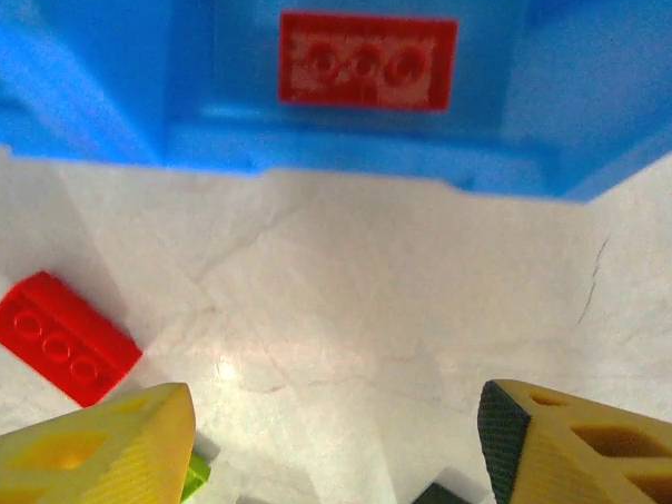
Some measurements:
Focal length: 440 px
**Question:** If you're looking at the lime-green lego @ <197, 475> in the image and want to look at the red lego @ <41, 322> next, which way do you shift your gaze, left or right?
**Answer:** left

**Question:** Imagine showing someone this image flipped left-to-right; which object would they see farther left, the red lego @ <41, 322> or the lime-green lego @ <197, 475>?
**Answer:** the lime-green lego

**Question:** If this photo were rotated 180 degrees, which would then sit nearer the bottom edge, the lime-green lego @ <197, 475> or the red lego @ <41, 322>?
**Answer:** the red lego

